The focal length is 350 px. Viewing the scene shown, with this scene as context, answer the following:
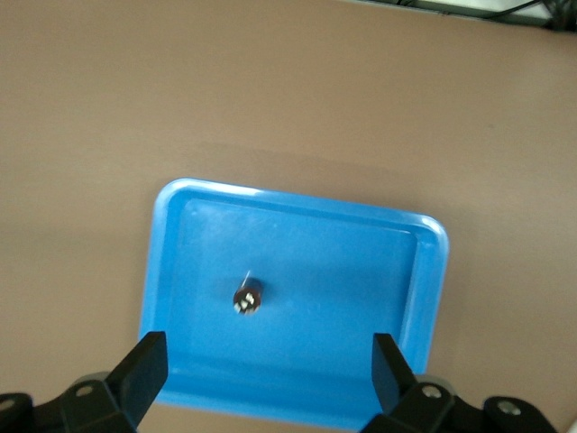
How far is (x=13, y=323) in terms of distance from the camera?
415mm

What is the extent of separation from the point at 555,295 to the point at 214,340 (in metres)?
0.422

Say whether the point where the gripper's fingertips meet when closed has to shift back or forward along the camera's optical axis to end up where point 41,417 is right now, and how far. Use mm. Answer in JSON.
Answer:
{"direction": "back", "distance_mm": 64}

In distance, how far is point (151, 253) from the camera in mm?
381

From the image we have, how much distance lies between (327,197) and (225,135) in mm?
138

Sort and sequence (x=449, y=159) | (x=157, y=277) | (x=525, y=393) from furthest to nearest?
(x=525, y=393) → (x=449, y=159) → (x=157, y=277)

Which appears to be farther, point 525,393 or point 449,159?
point 525,393

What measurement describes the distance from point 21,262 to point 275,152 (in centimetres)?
32.7

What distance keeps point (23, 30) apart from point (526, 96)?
57.8cm

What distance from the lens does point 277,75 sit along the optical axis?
1.307ft

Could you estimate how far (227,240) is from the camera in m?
0.412

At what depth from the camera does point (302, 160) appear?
407mm

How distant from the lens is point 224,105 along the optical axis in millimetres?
400

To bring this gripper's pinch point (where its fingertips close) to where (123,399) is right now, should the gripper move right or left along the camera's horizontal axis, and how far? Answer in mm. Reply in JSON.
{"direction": "left", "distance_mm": 44}

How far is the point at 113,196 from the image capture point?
0.405 meters

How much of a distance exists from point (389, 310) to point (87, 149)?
15.89 inches

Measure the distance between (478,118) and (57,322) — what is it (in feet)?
1.822

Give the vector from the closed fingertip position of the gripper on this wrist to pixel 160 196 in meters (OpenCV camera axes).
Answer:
(-0.131, -0.088, 0.210)

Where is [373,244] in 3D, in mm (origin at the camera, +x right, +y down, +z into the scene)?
(98, 29, 416)

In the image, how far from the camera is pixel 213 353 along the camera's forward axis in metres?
0.424

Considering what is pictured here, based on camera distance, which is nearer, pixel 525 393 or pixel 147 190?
pixel 147 190

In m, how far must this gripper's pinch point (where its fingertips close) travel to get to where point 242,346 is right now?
0.280

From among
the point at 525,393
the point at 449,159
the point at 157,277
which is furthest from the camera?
the point at 525,393

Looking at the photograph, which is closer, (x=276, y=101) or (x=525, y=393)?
(x=276, y=101)

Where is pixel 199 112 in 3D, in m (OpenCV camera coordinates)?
(-0.105, -0.124, 0.400)

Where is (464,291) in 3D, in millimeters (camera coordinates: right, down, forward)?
(211, 87, 423)

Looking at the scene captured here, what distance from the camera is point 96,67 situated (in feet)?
1.291
